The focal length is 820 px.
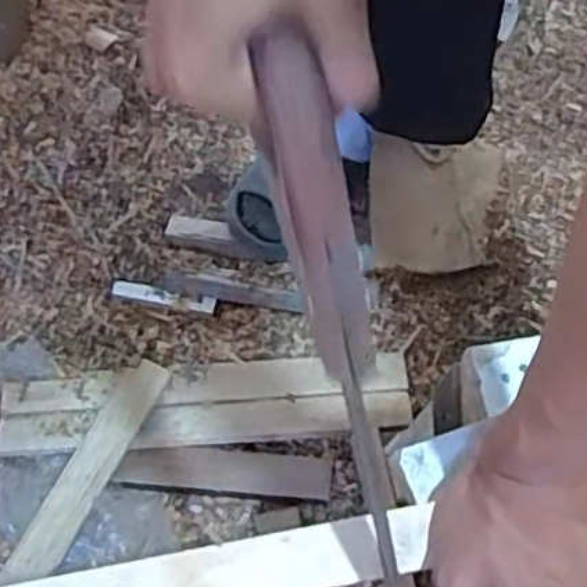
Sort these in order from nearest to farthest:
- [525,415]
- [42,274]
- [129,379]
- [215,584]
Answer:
1. [525,415]
2. [215,584]
3. [129,379]
4. [42,274]

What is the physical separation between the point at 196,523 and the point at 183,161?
388 millimetres

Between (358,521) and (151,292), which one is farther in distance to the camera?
(151,292)

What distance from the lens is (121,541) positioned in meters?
0.71

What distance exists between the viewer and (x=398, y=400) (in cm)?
76.4

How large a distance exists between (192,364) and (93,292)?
126 millimetres

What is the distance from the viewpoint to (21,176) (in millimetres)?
852

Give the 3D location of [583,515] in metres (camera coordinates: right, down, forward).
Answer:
(0.126, 0.097, 0.354)

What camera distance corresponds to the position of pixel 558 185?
35.29 inches

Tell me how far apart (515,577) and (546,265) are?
1.796 feet

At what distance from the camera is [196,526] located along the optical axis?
71.8 centimetres

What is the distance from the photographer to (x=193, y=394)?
765 millimetres

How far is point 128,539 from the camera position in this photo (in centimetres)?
71.4

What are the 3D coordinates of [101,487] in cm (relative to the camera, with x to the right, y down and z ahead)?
(-16.8, 17.1, 71.6)

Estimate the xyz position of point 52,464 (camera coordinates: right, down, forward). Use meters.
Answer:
(-0.219, 0.155, 0.740)

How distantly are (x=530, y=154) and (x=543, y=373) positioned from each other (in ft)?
2.15

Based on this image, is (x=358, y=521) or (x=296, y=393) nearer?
(x=358, y=521)

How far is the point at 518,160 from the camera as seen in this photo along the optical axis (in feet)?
2.99

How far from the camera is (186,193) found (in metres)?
0.88

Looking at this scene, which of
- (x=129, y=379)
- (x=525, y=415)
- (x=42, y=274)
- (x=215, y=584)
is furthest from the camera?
(x=42, y=274)

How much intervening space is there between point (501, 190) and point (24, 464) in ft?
1.83

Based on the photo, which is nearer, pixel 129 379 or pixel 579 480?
pixel 579 480

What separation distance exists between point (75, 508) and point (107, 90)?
0.44 metres
